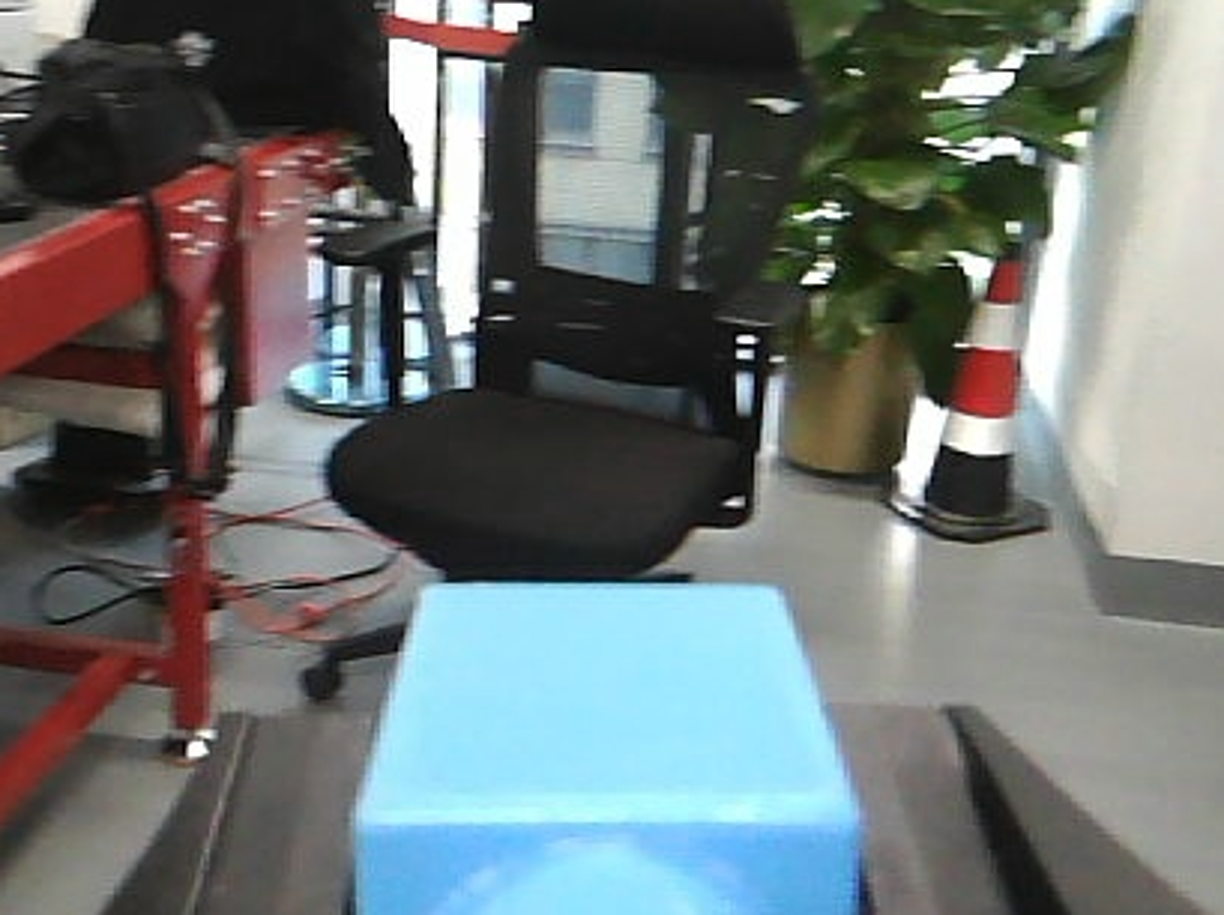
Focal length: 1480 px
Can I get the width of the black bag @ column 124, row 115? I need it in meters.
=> about 0.171 meters
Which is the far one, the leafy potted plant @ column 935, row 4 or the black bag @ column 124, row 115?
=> the leafy potted plant
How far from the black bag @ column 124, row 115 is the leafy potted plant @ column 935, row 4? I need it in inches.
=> about 55.7 inches
